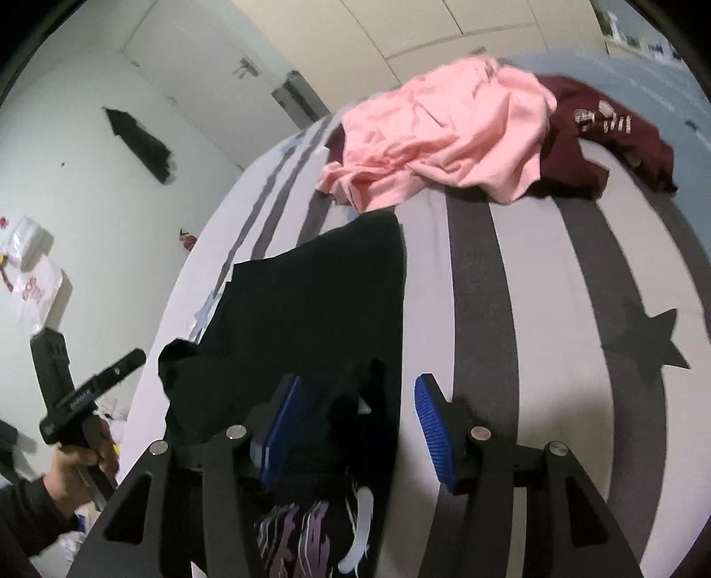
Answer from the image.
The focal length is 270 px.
Which is the closer of the two, the spot at pixel (x=392, y=254) or the spot at pixel (x=273, y=120)? The spot at pixel (x=392, y=254)
From this vantage point, how far off is the spot at pixel (x=245, y=97) (inches)? A rough figure will do. ~59 in
Identify the one closer to the camera: the spot at pixel (x=161, y=284) or the spot at pixel (x=511, y=426). The spot at pixel (x=511, y=426)
In this picture, how far from the camera is the spot at pixel (x=361, y=75) (inches)? A rough figure will do. ~37 in
Can you tell how far the spot at pixel (x=209, y=247) is from the camera (inches)? A rough figure will do. ~23 in
Can you measure the spot at pixel (x=245, y=97) to the spot at pixel (x=273, y=120) (inches)? A rough figure will do. ~13 in
